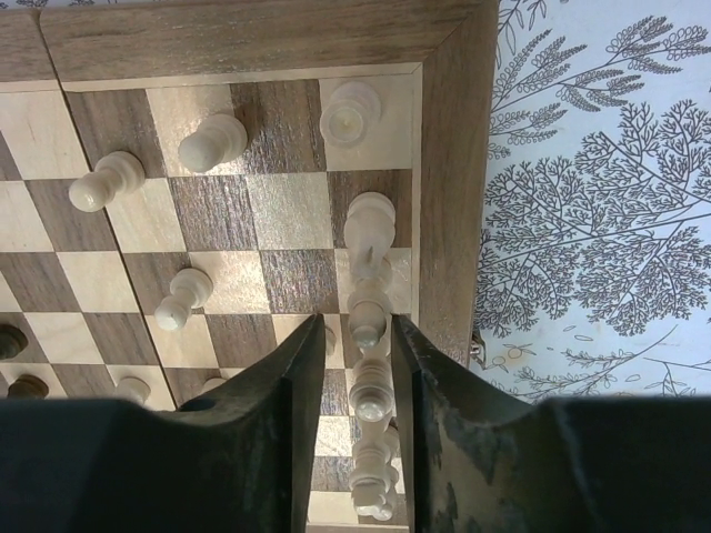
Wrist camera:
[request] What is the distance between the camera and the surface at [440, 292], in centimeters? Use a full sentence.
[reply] Relative to the camera, the surface at [440, 292] sits at a depth of 17.6 centimetres.
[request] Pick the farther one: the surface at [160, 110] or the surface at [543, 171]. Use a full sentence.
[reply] Of the surface at [160, 110] and the surface at [543, 171], the one sitting further away is the surface at [543, 171].
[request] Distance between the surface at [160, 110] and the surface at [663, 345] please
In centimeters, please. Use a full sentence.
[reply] Measured point to point, the surface at [160, 110] and the surface at [663, 345] are 24.3 centimetres apart.
